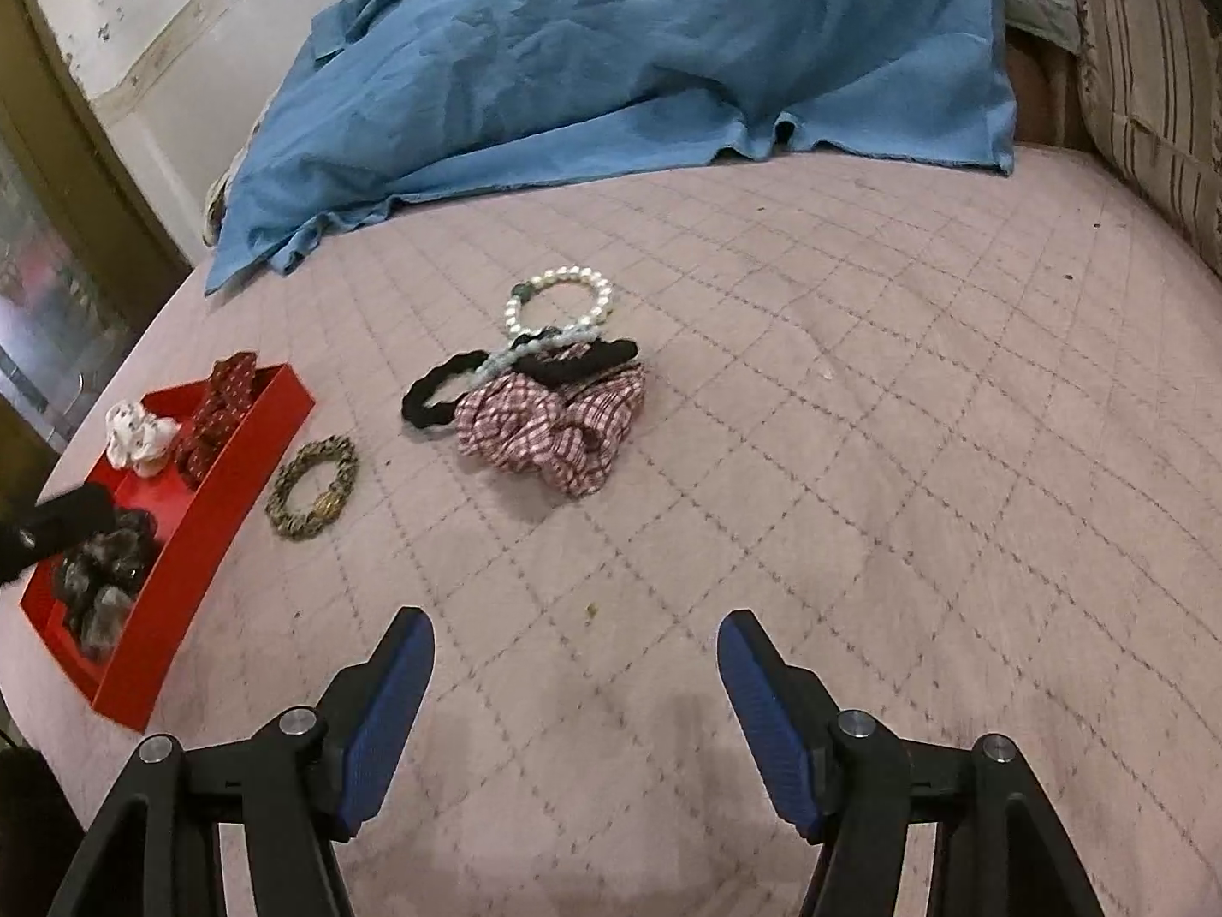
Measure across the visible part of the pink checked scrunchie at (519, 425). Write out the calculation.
True size ~ 7.3 cm
Edges: (457, 438), (628, 430)
Apparent size = sqrt((628 - 457)**2 + (438 - 430)**2) = 171 px
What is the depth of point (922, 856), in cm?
8.9
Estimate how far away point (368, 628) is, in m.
0.191
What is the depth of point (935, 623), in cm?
13.0
